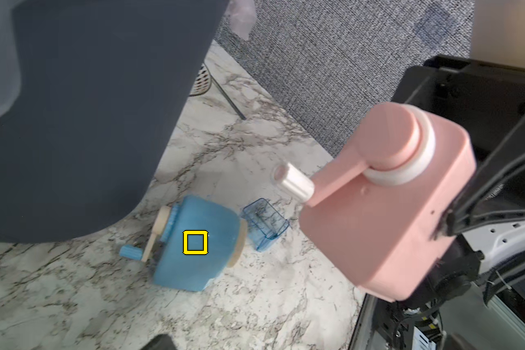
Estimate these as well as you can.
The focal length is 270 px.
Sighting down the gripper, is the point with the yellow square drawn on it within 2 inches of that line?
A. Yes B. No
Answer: B
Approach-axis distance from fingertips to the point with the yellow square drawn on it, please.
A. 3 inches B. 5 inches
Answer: B
